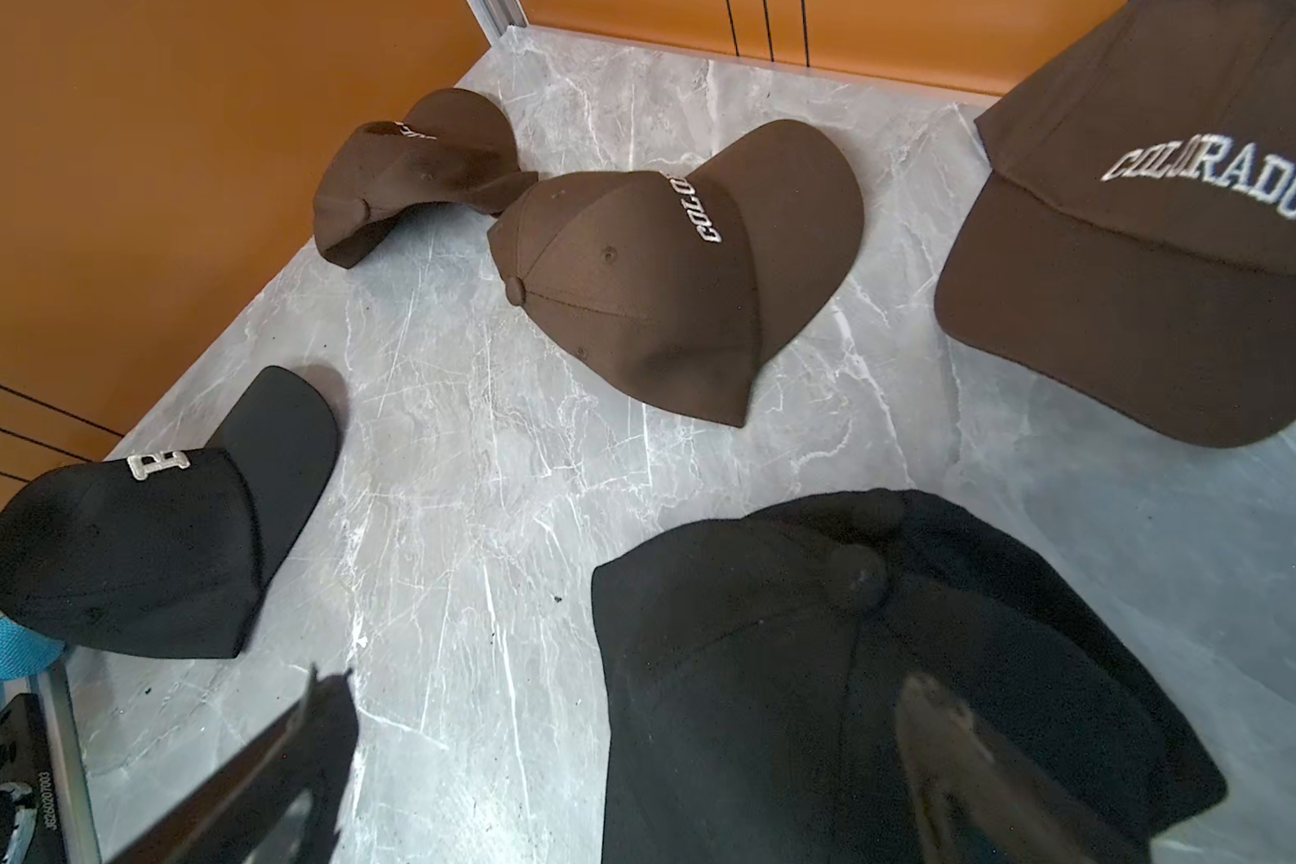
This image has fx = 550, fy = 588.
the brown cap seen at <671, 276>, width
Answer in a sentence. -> Side to side, the width of the brown cap seen at <671, 276> is about 15 cm.
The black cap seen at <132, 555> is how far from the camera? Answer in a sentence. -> Relative to the camera, the black cap seen at <132, 555> sits at a depth of 36 cm.
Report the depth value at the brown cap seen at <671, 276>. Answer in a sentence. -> Along the camera's viewing axis, the brown cap seen at <671, 276> is 30 cm out.
